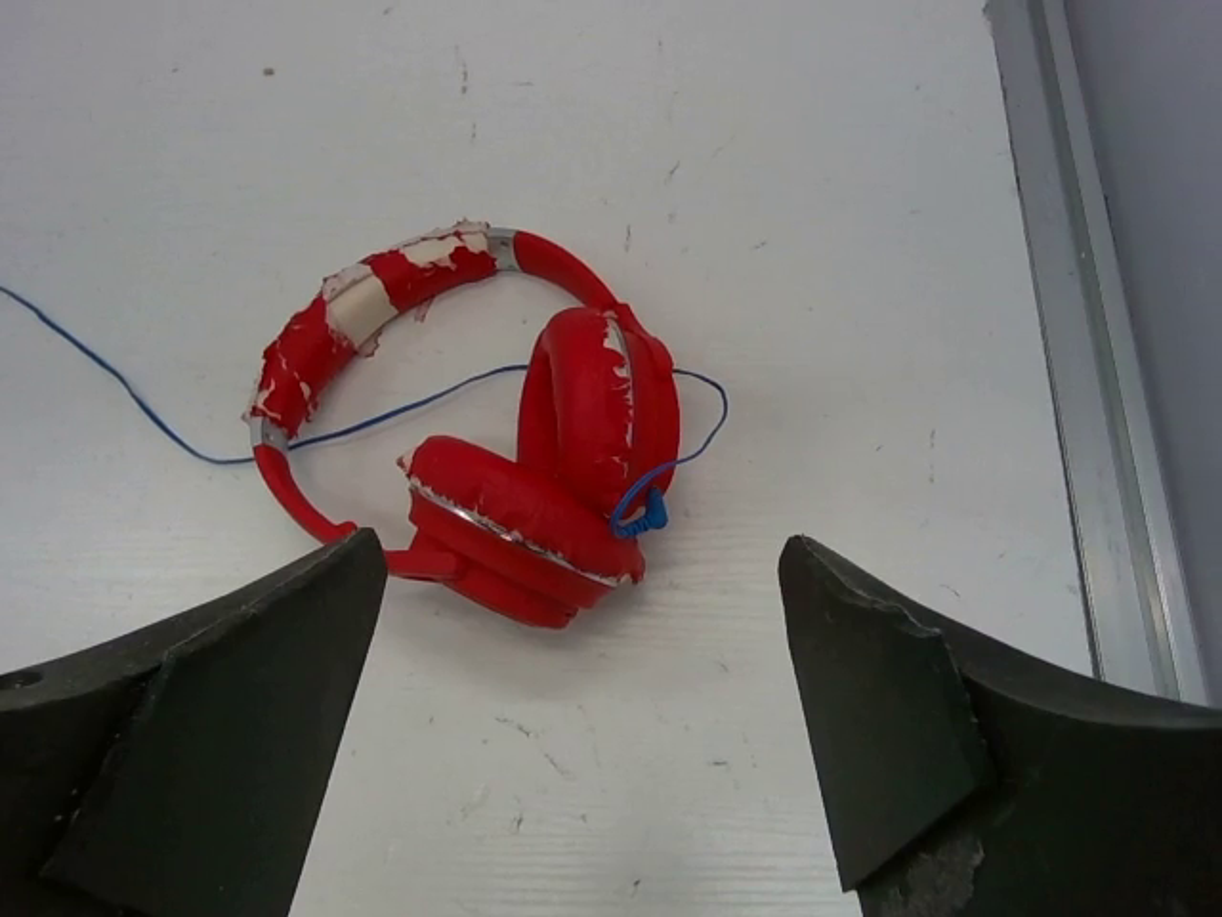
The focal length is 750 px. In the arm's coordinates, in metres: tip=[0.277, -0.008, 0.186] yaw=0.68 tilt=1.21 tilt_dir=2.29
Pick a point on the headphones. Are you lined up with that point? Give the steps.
Headphones: pixel (516, 533)
Spot straight below the gripper: (630, 639)
Gap right in the picture ≈ -0.033 m
Gap up in the picture ≈ 0.027 m
Picture right, in the arm's axes = (cos(yaw), sin(yaw)) = (cos(0.68), sin(0.68)) = (0.778, 0.629)
Picture up, in the arm's axes = (-sin(yaw), cos(yaw)) = (-0.629, 0.778)
Move = gap right × picture right + gap up × picture up = -0.033 × (0.778, 0.629) + 0.027 × (-0.629, 0.778) = (-0.043, 0.000) m
Goal = tip + move = (0.277, -0.008) + (-0.043, 0.000) = (0.234, -0.008) m
Distance to move = √((-0.043)² + 0.000²) = 0.043 m
Lined up (within 0.02 m)? 0.043 ≥ 0.02, so no
